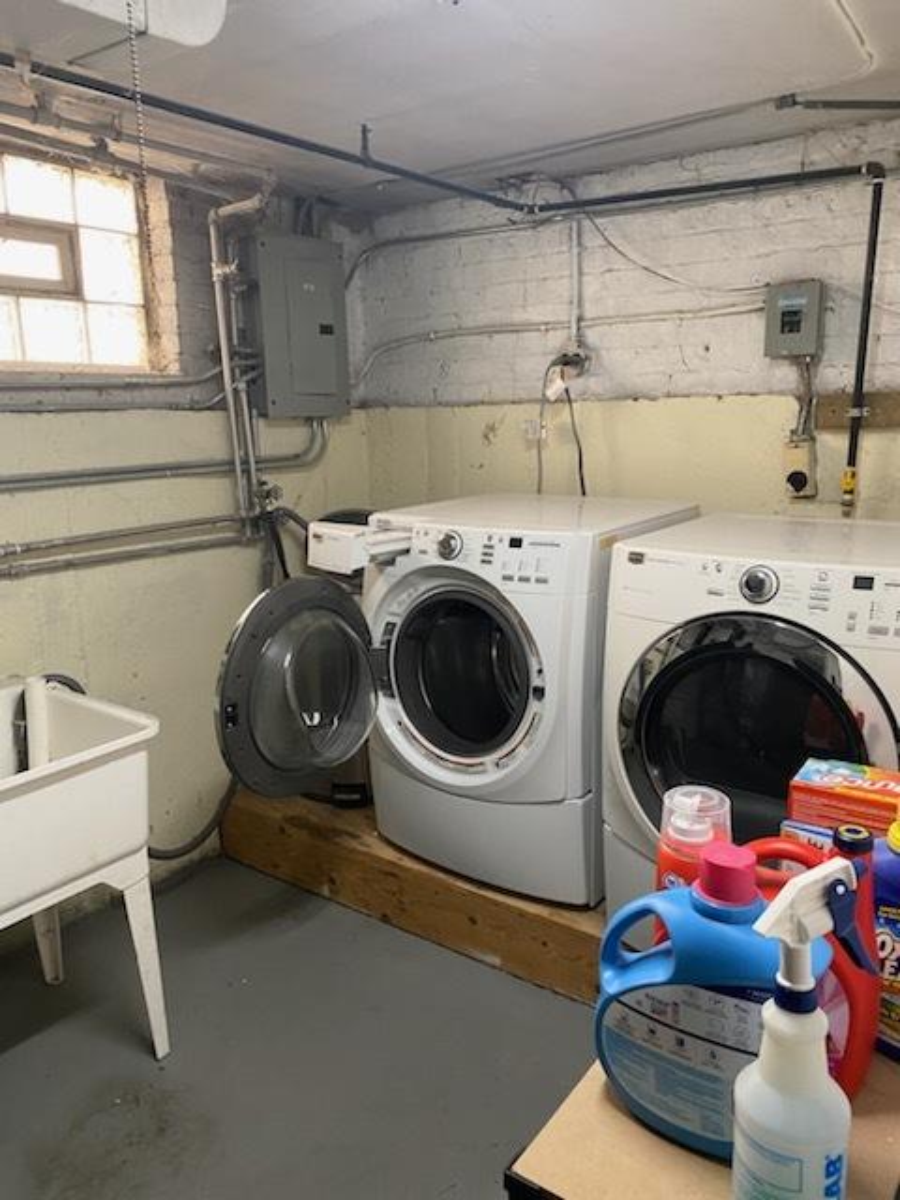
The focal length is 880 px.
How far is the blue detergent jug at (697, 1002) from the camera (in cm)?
80.0
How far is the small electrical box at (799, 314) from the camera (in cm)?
236.9
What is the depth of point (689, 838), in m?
0.94
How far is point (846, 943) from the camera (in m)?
0.85
